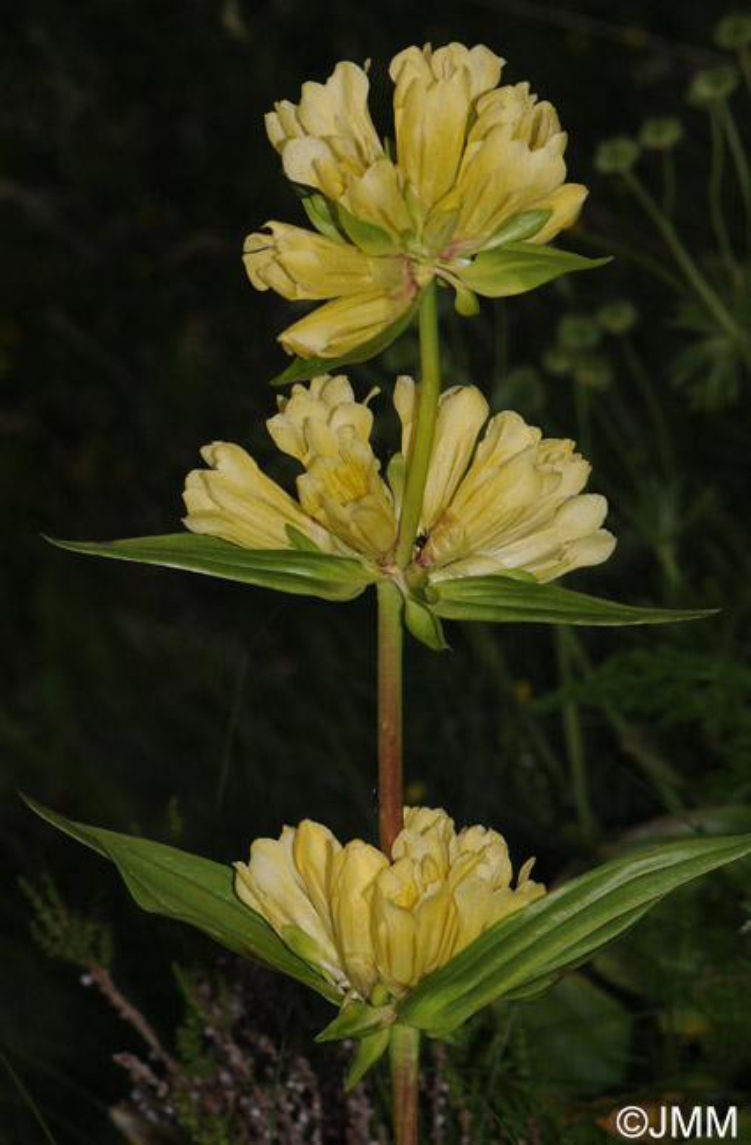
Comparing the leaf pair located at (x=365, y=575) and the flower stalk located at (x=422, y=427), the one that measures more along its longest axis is the leaf pair.
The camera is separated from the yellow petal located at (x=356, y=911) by 431 millimetres.
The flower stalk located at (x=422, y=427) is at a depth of 434 millimetres.
